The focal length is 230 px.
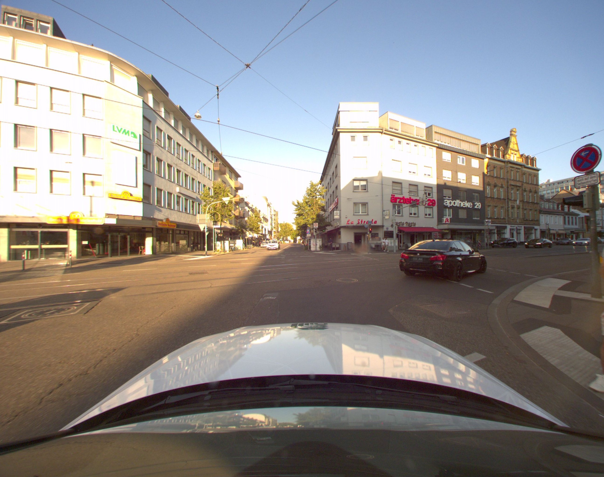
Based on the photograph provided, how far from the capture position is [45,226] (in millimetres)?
17152

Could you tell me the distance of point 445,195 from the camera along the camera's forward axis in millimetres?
35941

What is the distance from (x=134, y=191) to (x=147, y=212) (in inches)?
87.7

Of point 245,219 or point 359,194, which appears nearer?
point 359,194

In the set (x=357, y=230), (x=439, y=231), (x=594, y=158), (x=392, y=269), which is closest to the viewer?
(x=594, y=158)

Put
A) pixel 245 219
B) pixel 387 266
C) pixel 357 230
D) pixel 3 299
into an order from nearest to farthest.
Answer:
1. pixel 3 299
2. pixel 387 266
3. pixel 357 230
4. pixel 245 219

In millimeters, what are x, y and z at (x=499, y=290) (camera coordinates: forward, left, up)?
(6450, -5517, -1512)

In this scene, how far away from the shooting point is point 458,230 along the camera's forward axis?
37.2 m

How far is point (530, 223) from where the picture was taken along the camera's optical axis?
156 feet

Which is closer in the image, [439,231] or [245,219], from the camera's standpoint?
[439,231]

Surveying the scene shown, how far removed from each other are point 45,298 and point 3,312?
4.47ft

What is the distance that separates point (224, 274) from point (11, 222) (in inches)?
653

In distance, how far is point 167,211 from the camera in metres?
24.3

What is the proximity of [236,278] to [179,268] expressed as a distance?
5.81 m

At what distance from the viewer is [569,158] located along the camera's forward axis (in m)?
5.87

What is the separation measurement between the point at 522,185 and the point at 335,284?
58417 millimetres

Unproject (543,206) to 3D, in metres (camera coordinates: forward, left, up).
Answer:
(52.35, -55.07, 7.02)

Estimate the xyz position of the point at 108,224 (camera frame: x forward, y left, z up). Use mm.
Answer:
(17216, 15054, 939)

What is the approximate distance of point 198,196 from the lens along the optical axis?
31.7 metres

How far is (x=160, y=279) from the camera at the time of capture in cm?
875

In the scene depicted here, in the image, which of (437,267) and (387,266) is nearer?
(437,267)

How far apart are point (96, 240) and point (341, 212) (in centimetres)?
3043

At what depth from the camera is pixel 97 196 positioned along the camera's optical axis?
18019 mm
